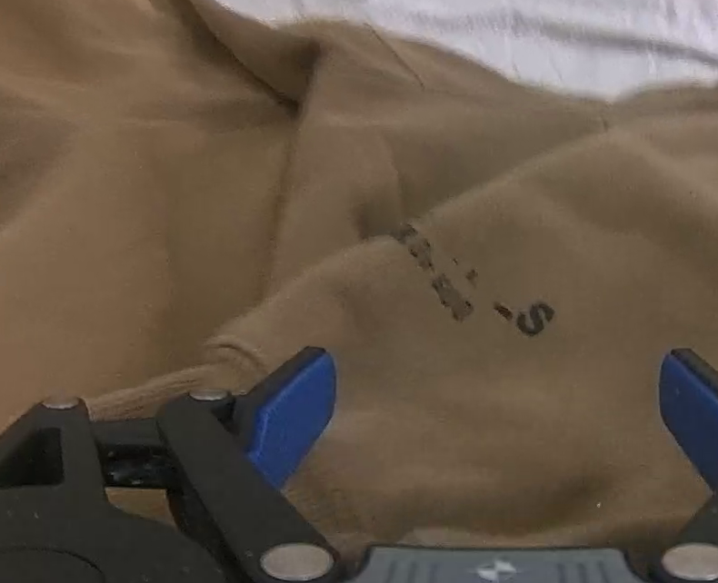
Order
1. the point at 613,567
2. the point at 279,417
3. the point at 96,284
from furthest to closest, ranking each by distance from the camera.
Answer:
the point at 96,284, the point at 279,417, the point at 613,567

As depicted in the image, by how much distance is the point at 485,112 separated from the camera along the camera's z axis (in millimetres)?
353

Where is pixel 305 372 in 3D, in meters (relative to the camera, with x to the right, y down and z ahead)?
(-0.011, 0.016, 0.133)

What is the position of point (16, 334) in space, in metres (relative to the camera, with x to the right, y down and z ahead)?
(-0.123, 0.018, 0.222)

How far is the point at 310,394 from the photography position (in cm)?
13.3

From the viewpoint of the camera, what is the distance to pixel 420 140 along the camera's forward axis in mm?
328

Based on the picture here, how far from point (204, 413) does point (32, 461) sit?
2.9 centimetres

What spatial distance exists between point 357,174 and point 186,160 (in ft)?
0.33

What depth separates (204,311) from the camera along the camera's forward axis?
260 millimetres

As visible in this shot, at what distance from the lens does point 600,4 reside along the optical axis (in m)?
0.63

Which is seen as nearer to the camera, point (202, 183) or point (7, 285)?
point (7, 285)

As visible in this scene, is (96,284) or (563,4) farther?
(563,4)

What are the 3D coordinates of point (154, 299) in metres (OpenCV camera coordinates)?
(-0.074, 0.004, 0.240)

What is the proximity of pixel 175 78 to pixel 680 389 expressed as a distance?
375 mm

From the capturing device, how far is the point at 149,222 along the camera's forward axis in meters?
0.27

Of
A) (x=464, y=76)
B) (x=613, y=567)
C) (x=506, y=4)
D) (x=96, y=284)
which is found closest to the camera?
(x=613, y=567)

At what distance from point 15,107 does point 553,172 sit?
26.9 cm

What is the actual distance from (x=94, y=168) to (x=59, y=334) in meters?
0.09

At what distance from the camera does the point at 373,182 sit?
304mm

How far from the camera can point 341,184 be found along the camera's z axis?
11.83 inches

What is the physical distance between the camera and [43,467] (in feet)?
0.31

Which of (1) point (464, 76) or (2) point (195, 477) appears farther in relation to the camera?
(1) point (464, 76)

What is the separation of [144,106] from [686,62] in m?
0.54
